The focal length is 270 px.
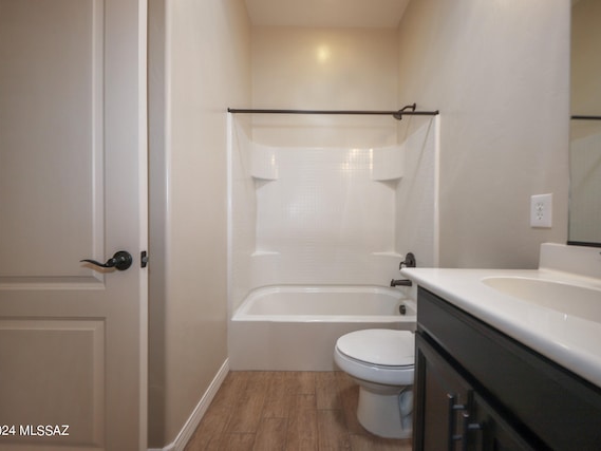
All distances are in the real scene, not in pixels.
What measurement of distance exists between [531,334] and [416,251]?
171 centimetres

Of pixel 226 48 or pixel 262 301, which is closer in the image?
pixel 226 48

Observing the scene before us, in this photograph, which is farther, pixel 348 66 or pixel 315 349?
pixel 348 66

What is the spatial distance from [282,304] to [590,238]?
213 cm

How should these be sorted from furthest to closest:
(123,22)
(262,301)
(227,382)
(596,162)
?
1. (262,301)
2. (227,382)
3. (123,22)
4. (596,162)

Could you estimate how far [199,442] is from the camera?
129 cm

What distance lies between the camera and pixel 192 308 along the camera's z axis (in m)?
1.37

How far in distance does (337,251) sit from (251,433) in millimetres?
1616

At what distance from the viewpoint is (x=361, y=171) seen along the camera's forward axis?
2.64 m

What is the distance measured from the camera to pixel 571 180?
81 cm

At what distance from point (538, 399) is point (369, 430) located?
3.80 ft

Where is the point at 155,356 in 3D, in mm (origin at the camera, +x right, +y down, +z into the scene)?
(-589, 537, 1148)

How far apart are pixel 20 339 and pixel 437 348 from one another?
4.67ft

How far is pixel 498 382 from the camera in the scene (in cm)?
50

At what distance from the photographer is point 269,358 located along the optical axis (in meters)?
1.88

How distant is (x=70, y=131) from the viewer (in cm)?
100

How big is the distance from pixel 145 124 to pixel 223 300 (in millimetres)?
1193

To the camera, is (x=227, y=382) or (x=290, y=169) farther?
(x=290, y=169)

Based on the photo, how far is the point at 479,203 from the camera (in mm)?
1266

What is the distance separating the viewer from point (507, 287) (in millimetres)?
806

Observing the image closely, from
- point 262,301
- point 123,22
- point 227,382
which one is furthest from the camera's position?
point 262,301

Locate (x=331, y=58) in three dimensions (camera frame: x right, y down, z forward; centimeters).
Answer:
(31, -162, 263)

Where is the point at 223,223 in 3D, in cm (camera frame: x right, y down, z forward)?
(-51, -1, 186)
